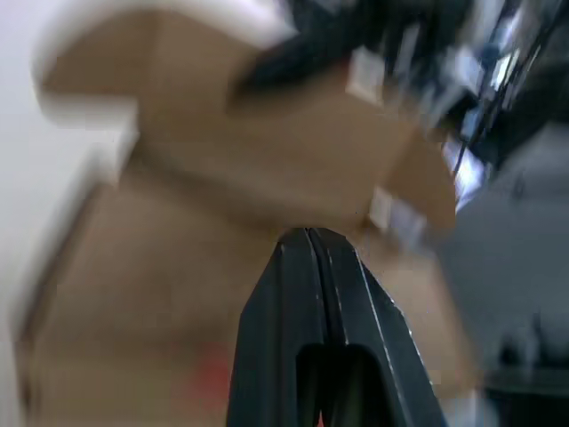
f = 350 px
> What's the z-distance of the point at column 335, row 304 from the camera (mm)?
Estimated at 61 mm.
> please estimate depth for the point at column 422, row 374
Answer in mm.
Depth: 57 mm.
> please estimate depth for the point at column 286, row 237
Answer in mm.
Close to 83 mm.
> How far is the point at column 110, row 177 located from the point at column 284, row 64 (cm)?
approx 10.1 cm
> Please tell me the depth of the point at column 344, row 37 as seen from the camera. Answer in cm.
I'd estimate 17.9 cm.
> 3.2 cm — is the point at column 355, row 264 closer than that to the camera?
No
